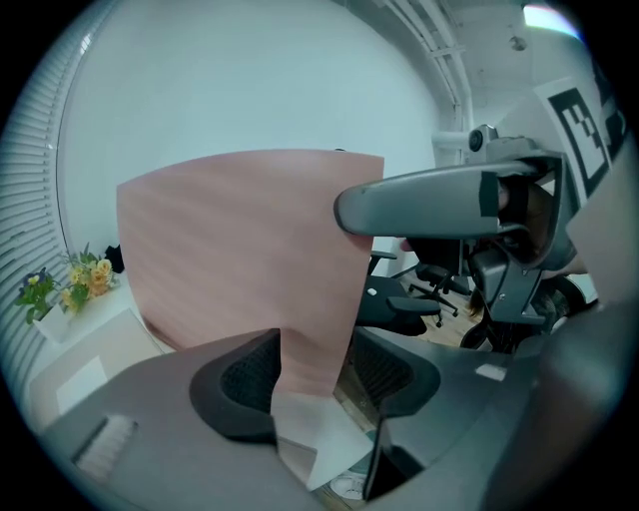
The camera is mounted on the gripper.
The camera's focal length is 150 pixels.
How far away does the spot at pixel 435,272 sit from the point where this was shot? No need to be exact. 1169 millimetres
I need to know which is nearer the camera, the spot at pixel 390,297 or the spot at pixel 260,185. the spot at pixel 260,185
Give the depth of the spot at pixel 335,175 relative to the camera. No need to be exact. 81 millimetres
